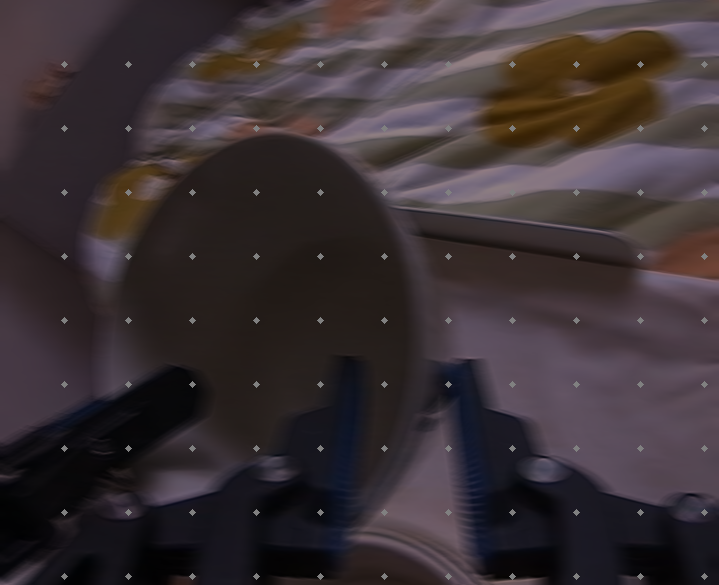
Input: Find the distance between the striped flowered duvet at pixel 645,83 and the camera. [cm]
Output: Looks like 50.5 cm.
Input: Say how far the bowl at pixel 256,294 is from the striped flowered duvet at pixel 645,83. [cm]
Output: About 57.6 cm.
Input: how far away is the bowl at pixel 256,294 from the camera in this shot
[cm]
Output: Somewhere near 16.8 cm.
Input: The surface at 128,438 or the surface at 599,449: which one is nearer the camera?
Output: the surface at 128,438
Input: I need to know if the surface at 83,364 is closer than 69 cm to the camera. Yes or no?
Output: no
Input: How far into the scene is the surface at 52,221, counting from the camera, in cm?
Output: It's roughly 107.4 cm from the lens.
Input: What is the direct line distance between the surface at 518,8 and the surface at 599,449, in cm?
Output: Approximately 77.2 cm.
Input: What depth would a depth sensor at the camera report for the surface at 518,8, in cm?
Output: Roughly 72.7 cm.
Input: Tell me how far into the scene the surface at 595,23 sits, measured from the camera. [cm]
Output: Roughly 59.8 cm.
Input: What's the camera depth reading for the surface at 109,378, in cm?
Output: Depth: 14.2 cm.
